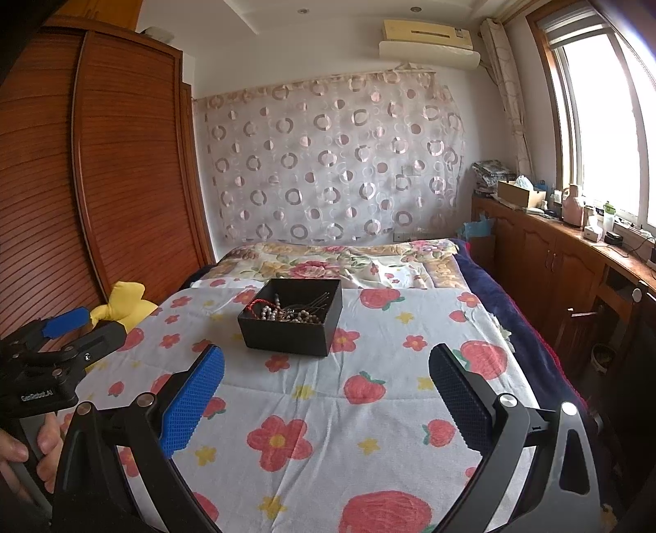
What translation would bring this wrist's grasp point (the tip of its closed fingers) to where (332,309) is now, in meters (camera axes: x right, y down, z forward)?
(0.007, 0.010, 0.228)

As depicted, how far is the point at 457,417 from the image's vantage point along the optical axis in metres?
0.073

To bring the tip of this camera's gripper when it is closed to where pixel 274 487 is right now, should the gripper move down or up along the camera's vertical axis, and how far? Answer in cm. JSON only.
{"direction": "down", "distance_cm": 15.6}

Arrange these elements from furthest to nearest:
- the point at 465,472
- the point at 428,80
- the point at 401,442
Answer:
the point at 428,80 > the point at 401,442 > the point at 465,472

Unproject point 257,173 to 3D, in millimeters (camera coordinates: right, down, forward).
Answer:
(-613, -907, 2040)

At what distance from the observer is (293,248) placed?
1541 mm

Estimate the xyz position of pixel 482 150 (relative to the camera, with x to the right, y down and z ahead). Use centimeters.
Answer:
(137.7, -111.4, 172.0)

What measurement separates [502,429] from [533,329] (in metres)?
0.883

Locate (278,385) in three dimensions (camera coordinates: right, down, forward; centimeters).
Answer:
(-6.0, 13.6, 29.1)

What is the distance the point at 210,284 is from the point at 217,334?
2.657 feet

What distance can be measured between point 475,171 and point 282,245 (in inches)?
68.57

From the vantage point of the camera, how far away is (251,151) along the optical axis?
1955 mm

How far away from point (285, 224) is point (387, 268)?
130.2cm

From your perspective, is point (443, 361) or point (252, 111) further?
point (252, 111)

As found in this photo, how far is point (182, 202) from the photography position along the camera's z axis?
1183 mm

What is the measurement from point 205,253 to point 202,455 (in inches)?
56.39

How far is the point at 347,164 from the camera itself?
194.9 cm

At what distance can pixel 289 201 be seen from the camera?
213.4cm

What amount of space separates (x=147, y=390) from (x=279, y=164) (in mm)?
2061

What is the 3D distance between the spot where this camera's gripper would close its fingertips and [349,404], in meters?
0.168

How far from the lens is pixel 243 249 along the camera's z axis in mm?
1503

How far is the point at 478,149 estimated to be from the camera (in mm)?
1721

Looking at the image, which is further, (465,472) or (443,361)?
(465,472)

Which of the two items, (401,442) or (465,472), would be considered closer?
(465,472)

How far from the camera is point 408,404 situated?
0.245m

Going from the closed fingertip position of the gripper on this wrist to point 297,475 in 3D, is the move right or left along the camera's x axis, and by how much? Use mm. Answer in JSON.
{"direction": "left", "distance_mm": 28}

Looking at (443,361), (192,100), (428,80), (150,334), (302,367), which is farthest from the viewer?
(192,100)
